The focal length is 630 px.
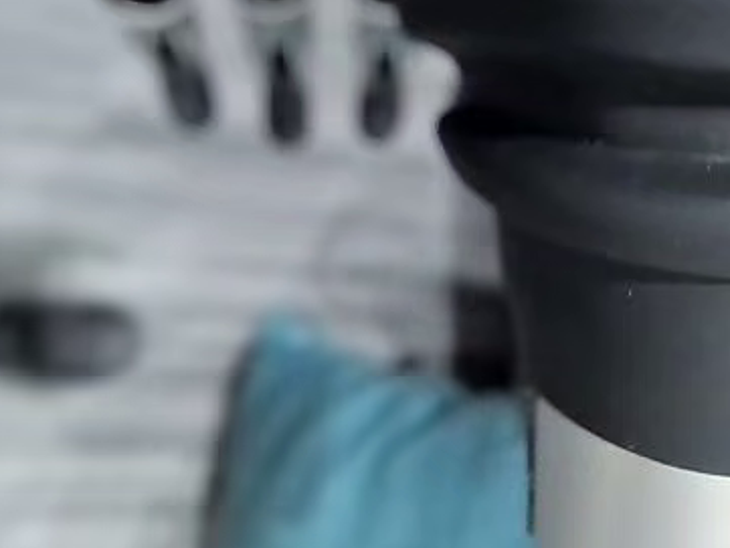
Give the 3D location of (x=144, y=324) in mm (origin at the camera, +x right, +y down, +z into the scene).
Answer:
(-172, 39, 494)

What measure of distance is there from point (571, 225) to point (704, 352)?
0.080ft

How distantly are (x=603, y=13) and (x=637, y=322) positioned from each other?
0.125ft

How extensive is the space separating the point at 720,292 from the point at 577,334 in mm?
19

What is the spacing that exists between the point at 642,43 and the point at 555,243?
0.089ft

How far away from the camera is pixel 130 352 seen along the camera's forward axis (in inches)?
19.18

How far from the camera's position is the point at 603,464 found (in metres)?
0.093

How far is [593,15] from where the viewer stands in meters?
0.061

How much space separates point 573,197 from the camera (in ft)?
0.231

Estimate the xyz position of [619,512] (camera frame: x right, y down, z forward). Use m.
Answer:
(0.037, 0.035, 0.094)

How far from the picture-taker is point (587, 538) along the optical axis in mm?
100

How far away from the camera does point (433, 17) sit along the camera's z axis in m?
0.076

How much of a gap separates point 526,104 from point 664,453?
5.1cm

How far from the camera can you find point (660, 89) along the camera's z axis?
0.207 feet

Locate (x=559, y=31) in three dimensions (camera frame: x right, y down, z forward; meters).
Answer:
(0.020, -0.025, 0.064)

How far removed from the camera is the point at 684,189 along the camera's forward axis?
66 millimetres

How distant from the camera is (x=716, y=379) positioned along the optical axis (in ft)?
0.261
